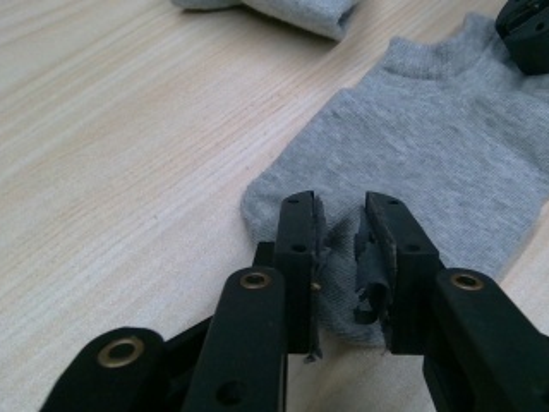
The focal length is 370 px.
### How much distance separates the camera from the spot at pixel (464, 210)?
0.101 metres or so.

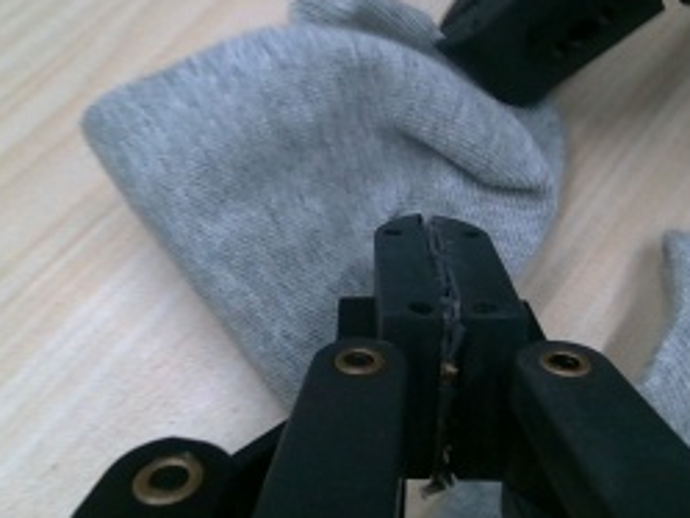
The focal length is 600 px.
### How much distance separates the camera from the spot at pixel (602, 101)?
0.140 metres or so.

